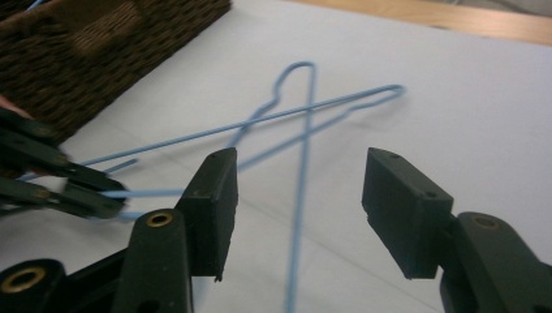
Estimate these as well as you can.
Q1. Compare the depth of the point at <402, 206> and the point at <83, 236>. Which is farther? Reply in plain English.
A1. Comparing the point at <83, 236> and the point at <402, 206>, the more distant object is the point at <83, 236>.

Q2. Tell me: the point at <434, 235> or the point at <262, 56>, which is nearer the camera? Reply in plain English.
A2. Between the point at <434, 235> and the point at <262, 56>, the one closer to the camera is the point at <434, 235>.

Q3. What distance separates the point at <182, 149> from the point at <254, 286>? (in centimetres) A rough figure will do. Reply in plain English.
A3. The estimated distance from the point at <254, 286> to the point at <182, 149> is 15 centimeters.

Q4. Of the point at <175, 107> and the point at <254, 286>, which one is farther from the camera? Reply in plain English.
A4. Between the point at <254, 286> and the point at <175, 107>, the greater distance from the camera belongs to the point at <175, 107>.

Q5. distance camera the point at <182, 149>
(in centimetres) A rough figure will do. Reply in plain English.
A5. Measured from the camera, the point at <182, 149> is 28 centimeters away.

